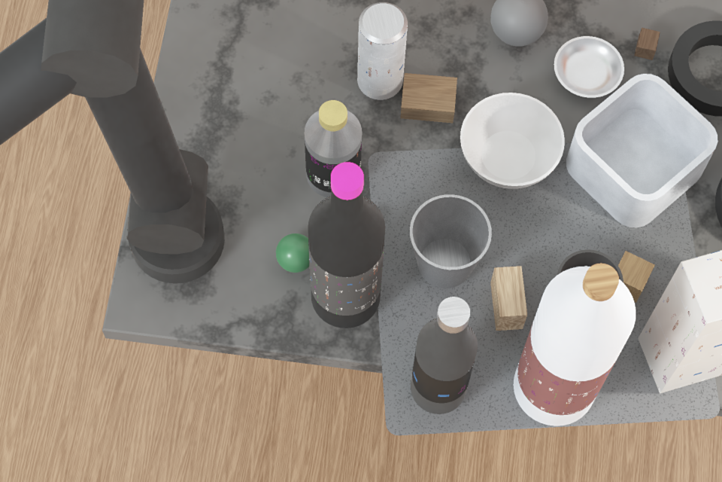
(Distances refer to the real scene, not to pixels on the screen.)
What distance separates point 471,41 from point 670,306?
447 mm

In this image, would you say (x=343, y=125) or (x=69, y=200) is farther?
(x=69, y=200)

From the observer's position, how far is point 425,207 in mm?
1576

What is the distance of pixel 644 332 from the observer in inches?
62.23

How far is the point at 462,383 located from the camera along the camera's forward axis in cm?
149.6

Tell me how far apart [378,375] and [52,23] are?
4.659 feet

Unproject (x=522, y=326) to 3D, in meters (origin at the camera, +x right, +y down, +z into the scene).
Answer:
(0.175, 0.092, 1.603)

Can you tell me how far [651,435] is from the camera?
8.206 ft

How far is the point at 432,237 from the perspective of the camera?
5.375 ft

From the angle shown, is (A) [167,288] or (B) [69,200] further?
(B) [69,200]

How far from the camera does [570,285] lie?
134.0 centimetres

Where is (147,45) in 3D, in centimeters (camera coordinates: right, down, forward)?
(-40.2, -36.7, 278.3)

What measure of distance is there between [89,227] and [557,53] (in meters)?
1.170

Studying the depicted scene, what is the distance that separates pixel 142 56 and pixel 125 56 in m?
0.090

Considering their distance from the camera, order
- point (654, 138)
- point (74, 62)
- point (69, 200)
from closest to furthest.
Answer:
1. point (74, 62)
2. point (654, 138)
3. point (69, 200)

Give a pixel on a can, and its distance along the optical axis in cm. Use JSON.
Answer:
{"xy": [381, 50], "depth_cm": 161.2}

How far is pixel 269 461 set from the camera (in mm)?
2474

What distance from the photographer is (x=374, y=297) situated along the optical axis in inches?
61.71
